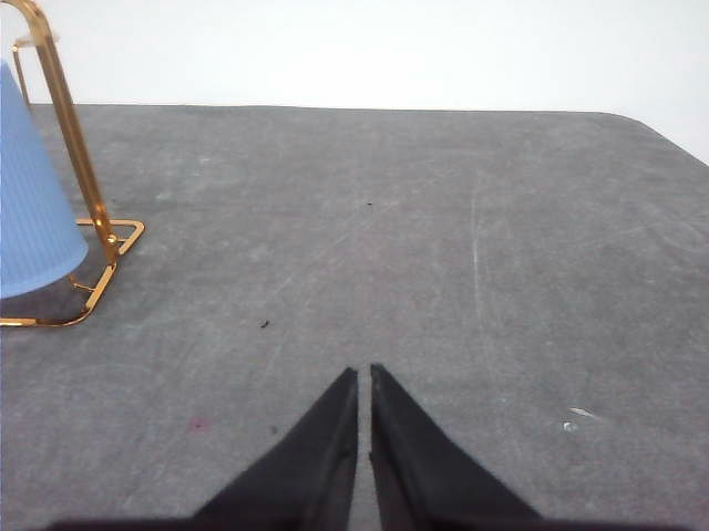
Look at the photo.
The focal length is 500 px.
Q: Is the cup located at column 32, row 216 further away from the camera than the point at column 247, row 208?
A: No
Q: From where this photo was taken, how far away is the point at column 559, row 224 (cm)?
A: About 42.9 cm
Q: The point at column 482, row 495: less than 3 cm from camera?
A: No
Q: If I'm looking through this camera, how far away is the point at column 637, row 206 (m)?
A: About 0.461 m
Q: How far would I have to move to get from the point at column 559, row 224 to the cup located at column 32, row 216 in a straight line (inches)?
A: About 14.9 in
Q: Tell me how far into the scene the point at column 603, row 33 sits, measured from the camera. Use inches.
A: About 24.7 in
